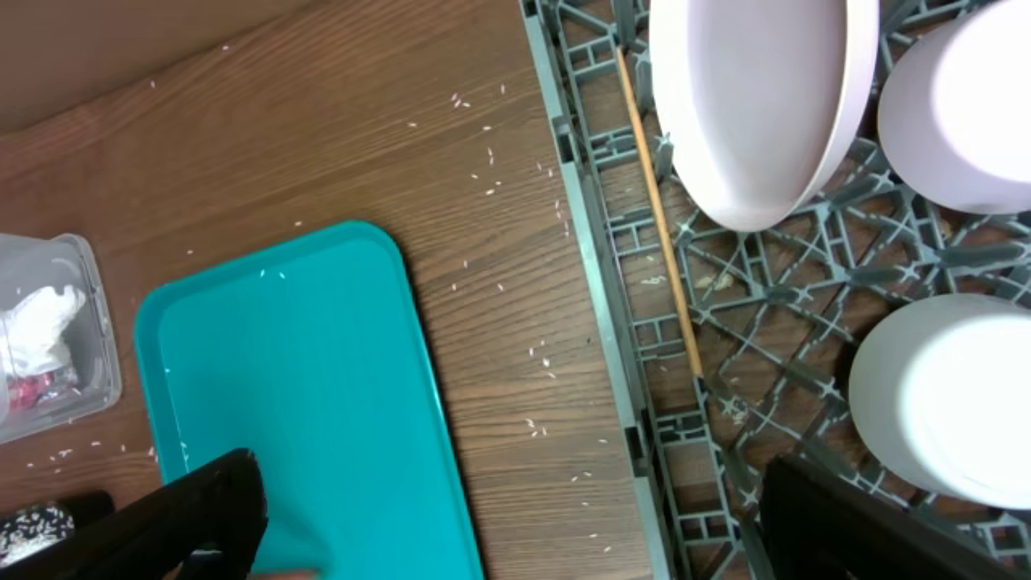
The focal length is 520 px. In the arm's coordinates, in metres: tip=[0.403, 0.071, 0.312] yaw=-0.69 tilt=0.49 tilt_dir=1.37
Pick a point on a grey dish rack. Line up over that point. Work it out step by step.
Grey dish rack: pixel (793, 287)
Where the gripper would land: (604, 350)
Gap right in the image ≈ 0.122 m
Gap up in the image ≈ 0.038 m
Image right, in the arm's axes = (cos(yaw), sin(yaw)) = (cos(-0.69), sin(-0.69)) = (0.771, -0.637)
Image up, in the arm's axes = (-sin(yaw), cos(yaw)) = (0.637, 0.771)
Move = gap right * image right + gap up * image up = 0.122 * (0.771, -0.637) + 0.038 * (0.637, 0.771) = (0.118, -0.048) m
New position = tip + move = (0.403, 0.071) + (0.118, -0.048) = (0.521, 0.023) m
Length of the move = sqrt(0.118^2 + (-0.048)^2) = 0.127 m
Lined up to begin with (within 0.02 m)? 0.127 >= 0.02, so no
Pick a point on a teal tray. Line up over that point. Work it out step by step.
Teal tray: pixel (287, 369)
Where the gripper would land: (604, 350)
Gap right in the image ≈ -0.296 m
Gap up in the image ≈ -0.041 m
Image right, in the arm's axes = (cos(yaw), sin(yaw)) = (cos(-0.69), sin(-0.69)) = (0.771, -0.637)
Image up, in the arm's axes = (-sin(yaw), cos(yaw)) = (0.637, 0.771)
Move = gap right * image right + gap up * image up = -0.296 * (0.771, -0.637) + (-0.041) * (0.637, 0.771) = (-0.254, 0.157) m
New position = tip + move = (0.403, 0.071) + (-0.254, 0.157) = (0.149, 0.228) m
Length of the move = sqrt((-0.254)^2 + 0.157^2) = 0.299 m
Lined up to begin with (within 0.02 m)? 0.299 >= 0.02, so no
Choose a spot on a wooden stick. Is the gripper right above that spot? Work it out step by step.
Wooden stick: pixel (624, 74)
Where the gripper would land: (604, 350)
Gap right in the image ≈ 0.007 m
Gap up in the image ≈ 0.191 m
Image right, in the arm's axes = (cos(yaw), sin(yaw)) = (cos(-0.69), sin(-0.69)) = (0.771, -0.637)
Image up, in the arm's axes = (-sin(yaw), cos(yaw)) = (0.637, 0.771)
Move = gap right * image right + gap up * image up = 0.007 * (0.771, -0.637) + 0.191 * (0.637, 0.771) = (0.127, 0.143) m
New position = tip + move = (0.403, 0.071) + (0.127, 0.143) = (0.530, 0.214) m
Length of the move = sqrt(0.127^2 + 0.143^2) = 0.191 m
Lined up (within 0.02 m)? 0.191 >= 0.02, so no
